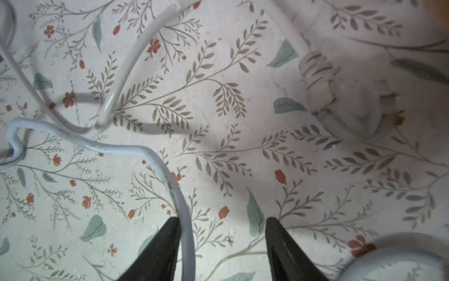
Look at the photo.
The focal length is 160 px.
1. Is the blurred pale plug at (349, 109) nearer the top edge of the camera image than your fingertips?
Yes.
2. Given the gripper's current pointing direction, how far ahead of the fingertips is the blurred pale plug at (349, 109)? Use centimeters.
1.6 cm in the pointing direction.
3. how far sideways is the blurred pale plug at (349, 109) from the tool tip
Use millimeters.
Roughly 64 mm right for the blurred pale plug at (349, 109).
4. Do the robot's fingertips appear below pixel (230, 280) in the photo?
No.
